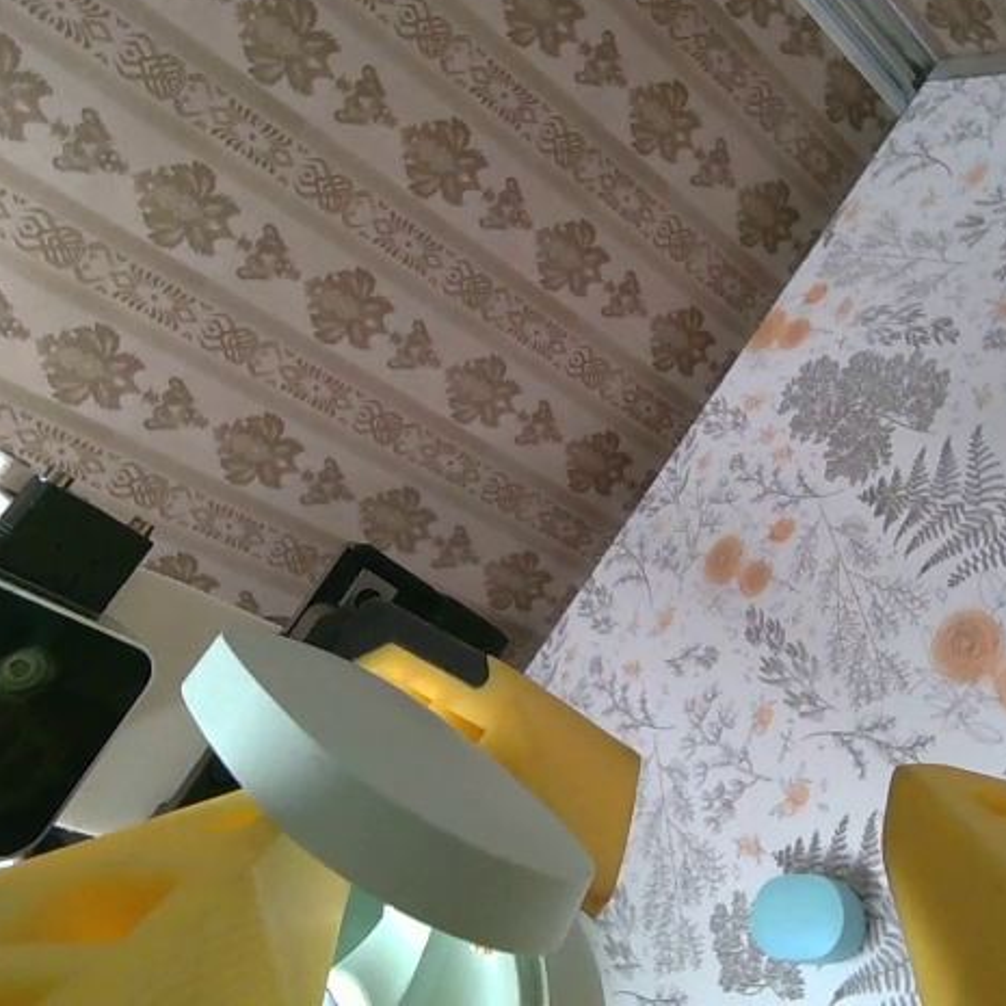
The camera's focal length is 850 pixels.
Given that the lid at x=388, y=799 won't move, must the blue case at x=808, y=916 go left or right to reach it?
left
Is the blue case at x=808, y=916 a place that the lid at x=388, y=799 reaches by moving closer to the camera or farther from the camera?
farther
